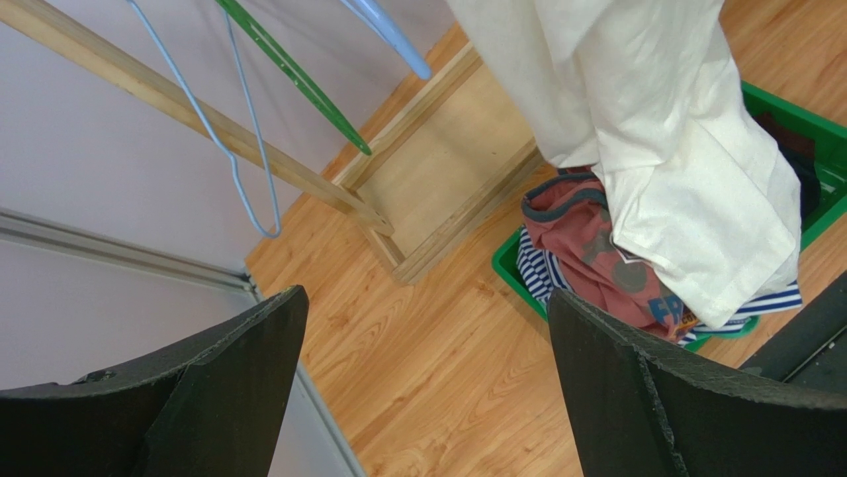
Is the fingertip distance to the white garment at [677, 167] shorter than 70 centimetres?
Yes
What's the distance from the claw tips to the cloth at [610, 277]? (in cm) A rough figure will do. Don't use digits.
Thirty-one centimetres
